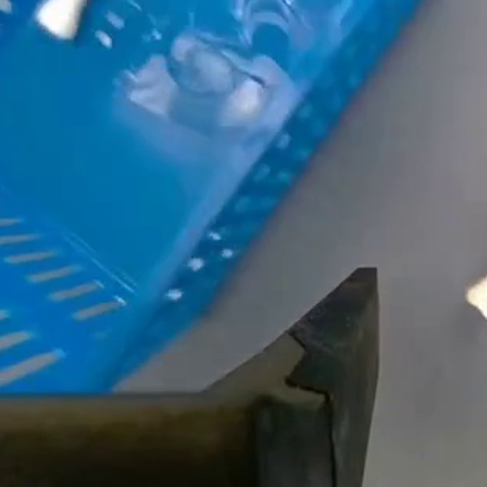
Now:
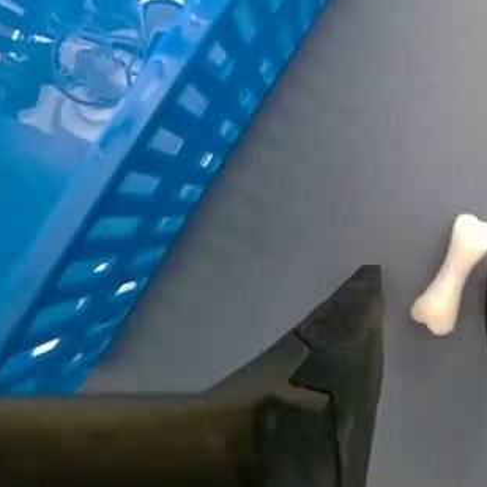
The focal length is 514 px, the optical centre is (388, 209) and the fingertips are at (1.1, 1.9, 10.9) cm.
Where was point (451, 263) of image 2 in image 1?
out of view
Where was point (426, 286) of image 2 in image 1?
[480, 277]
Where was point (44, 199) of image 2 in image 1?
[171, 182]
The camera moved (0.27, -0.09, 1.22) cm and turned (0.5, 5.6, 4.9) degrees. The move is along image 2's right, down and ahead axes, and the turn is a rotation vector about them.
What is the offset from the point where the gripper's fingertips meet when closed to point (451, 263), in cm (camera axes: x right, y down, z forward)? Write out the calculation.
Match in image 1: out of view, so can't triangulate
Depth by eye ~ 9.9 cm
Right of the camera = (x - centre x) * depth / focal length = (451 - 388) * 9.9 / 514 = 1.2 cm
Down from the camera = (y - centre y) * depth / focal length = (263 - 209) * 9.9 / 514 = 1.0 cm
Offset = (right, down, depth) - fingertips = (1.2, 1.0, 9.9) - (1.1, 1.9, 10.9) = (0.1, -0.9, -1.0) cm
Would the fingertips close on that exact spot? maybe
